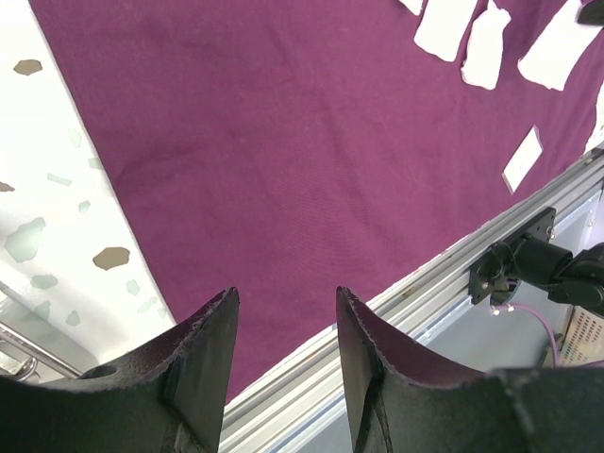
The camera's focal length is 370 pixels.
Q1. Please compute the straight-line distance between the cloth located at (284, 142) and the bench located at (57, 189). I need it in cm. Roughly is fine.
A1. 13 centimeters.

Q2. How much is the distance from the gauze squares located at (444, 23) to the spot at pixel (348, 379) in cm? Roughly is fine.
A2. 28 centimeters.

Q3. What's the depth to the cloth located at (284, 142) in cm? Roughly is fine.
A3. 24 centimeters.

